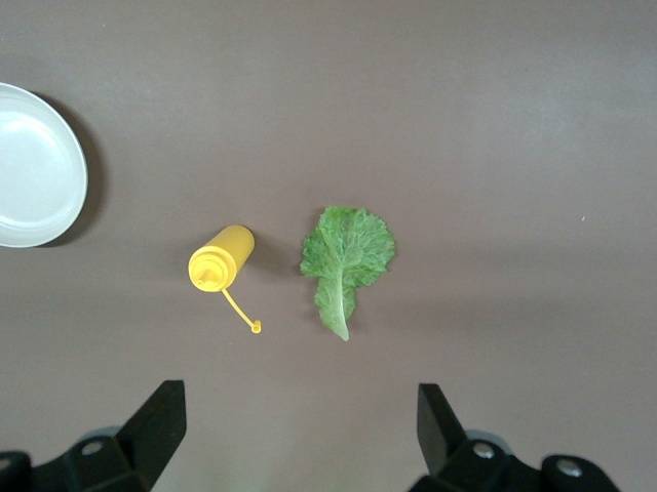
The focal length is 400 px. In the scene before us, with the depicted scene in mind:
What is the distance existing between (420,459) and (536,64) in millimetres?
581

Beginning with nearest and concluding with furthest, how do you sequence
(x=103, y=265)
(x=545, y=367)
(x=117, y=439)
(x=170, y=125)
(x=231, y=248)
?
(x=117, y=439) → (x=231, y=248) → (x=170, y=125) → (x=103, y=265) → (x=545, y=367)

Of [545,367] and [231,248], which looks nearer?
[231,248]

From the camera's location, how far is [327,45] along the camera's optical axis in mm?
475

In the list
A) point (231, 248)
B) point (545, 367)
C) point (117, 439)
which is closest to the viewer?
point (117, 439)

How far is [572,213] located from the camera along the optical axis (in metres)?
0.53

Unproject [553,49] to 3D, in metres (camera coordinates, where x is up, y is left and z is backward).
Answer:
(0.241, -0.271, -0.478)

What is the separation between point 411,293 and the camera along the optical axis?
0.55 meters

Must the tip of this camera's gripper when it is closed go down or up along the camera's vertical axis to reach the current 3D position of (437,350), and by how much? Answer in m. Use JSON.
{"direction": "down", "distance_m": 0.087}

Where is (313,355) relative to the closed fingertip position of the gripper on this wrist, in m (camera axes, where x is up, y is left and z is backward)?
(-0.094, 0.014, -0.405)

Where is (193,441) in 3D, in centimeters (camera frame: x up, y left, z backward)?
(-29.4, 20.9, -59.9)

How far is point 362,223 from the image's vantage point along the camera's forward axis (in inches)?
20.29

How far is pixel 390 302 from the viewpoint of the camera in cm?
55.1

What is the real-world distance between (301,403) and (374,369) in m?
0.12

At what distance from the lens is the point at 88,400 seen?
0.58m

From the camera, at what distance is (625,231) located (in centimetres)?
53.1

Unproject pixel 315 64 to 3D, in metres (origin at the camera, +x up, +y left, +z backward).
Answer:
(0.223, 0.019, -0.480)

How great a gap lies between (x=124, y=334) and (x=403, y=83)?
50.6 centimetres

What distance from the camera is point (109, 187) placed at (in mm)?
511

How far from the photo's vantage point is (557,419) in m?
0.60

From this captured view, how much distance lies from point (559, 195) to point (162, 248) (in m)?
0.53

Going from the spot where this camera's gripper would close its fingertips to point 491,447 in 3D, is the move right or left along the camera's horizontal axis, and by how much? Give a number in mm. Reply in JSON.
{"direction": "right", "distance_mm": 53}

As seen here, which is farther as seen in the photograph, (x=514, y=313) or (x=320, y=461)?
(x=320, y=461)

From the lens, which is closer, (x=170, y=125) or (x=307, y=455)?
(x=170, y=125)

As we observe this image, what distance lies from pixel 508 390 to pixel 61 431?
26.47 inches

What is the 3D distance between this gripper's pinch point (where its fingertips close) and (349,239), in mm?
359

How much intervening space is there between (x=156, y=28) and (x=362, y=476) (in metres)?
0.69
